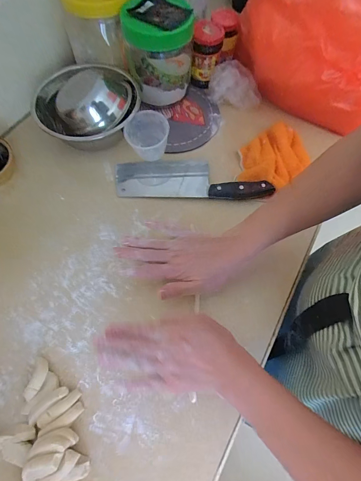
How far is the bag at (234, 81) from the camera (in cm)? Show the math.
Endpoints: (208, 92), (259, 92)
Real size ≈ 10.2 cm
Size in pixels = 259 - 208 = 51 px
Focal length ≈ 280 px
Distance from the camera = focal length * real size / size in pixels = 280 * 10.2 / 51 = 56.0 cm
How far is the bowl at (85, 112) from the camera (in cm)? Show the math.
Endpoints: (31, 107), (139, 107)
Real size ≈ 19.9 cm
Size in pixels = 139 - 31 = 108 px
Distance from the camera = focal length * real size / size in pixels = 280 * 19.9 / 108 = 51.6 cm
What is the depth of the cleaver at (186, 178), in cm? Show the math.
Endpoints: (115, 181), (273, 185)
Real size ≈ 27.6 cm
Size in pixels = sqrt((273 - 115)^2 + (185 - 181)^2) = 158 px
Distance from the camera = focal length * real size / size in pixels = 280 * 27.6 / 158 = 48.9 cm
